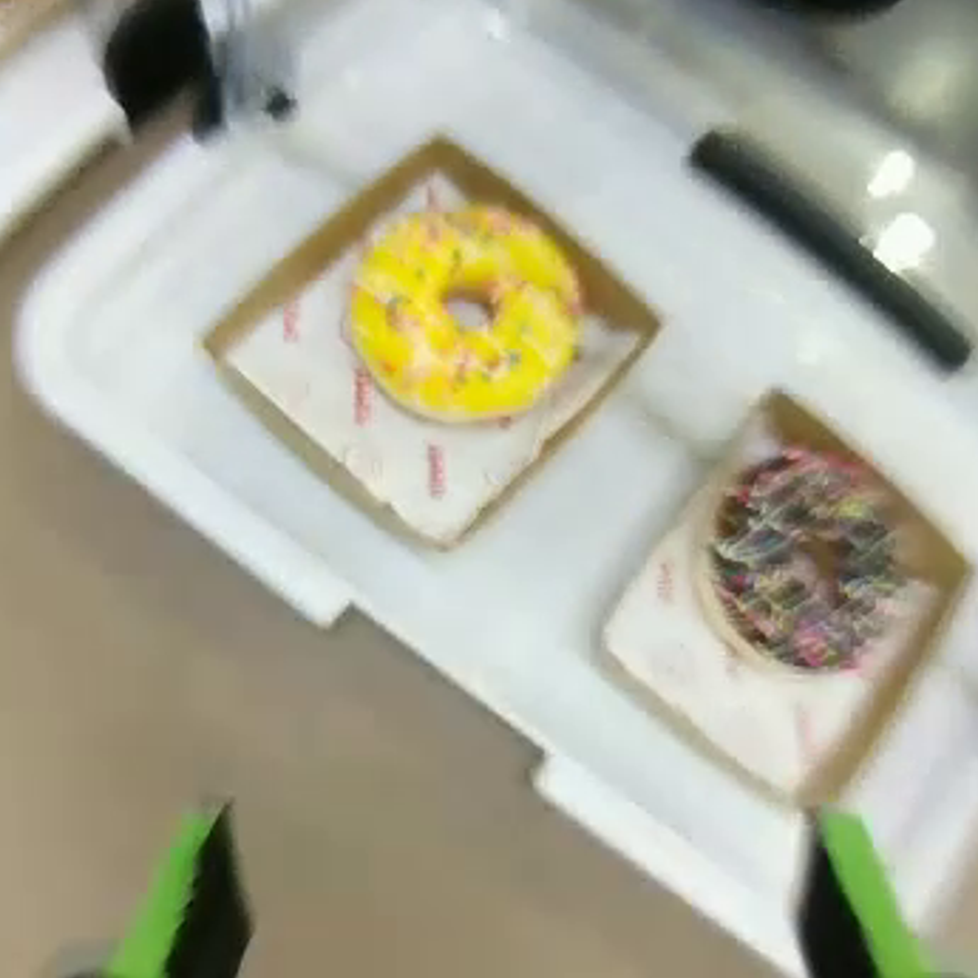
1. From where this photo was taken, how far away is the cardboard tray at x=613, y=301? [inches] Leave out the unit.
16.7
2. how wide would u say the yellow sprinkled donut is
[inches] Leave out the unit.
3.6
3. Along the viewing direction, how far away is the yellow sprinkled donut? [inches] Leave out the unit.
15.6
